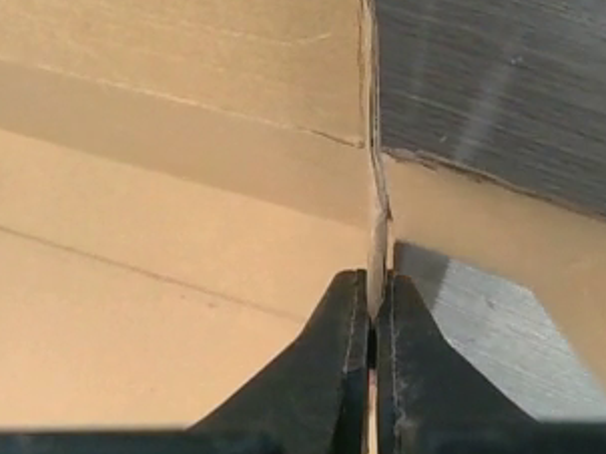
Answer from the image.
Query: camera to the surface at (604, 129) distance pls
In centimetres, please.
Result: Approx. 31.9 cm.
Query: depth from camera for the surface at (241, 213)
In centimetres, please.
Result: Approx. 36.8 cm.
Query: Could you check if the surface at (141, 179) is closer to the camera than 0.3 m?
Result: No.
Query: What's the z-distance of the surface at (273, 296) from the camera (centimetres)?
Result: Approx. 37.2 cm.
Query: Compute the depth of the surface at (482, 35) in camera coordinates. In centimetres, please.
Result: Approx. 33.3 cm.
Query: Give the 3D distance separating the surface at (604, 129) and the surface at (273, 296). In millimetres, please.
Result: Approx. 166 mm.
